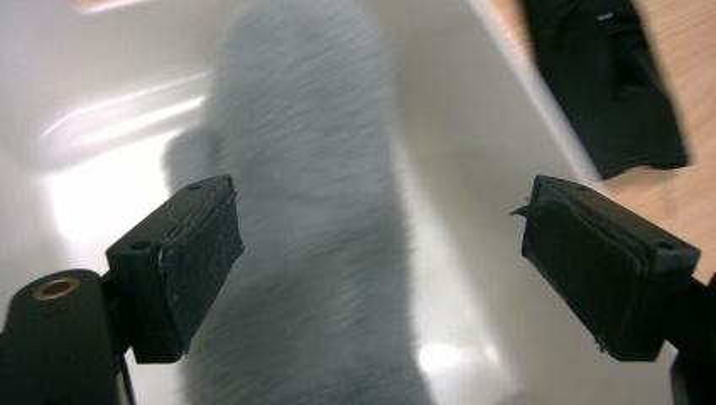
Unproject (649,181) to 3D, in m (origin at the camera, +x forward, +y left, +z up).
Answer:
(0.253, -0.203, 0.015)

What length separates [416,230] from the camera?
0.210 metres

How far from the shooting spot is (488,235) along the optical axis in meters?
0.210

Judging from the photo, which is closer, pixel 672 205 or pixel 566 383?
pixel 566 383

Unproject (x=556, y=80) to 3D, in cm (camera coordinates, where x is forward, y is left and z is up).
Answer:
(24.6, -13.4, 8.3)

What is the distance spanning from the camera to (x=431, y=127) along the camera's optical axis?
0.223 metres

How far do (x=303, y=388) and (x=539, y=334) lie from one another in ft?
0.416

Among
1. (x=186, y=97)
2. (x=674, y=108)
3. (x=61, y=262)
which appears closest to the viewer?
(x=61, y=262)

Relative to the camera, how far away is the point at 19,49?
0.523 feet

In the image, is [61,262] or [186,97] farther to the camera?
[186,97]

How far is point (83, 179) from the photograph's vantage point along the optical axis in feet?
0.594

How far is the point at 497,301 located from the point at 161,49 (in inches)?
8.98

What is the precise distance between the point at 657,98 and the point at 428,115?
0.163 meters

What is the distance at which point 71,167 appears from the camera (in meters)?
0.181

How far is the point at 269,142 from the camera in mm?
163

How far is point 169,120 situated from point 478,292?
0.195 meters

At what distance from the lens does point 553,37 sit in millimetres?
254
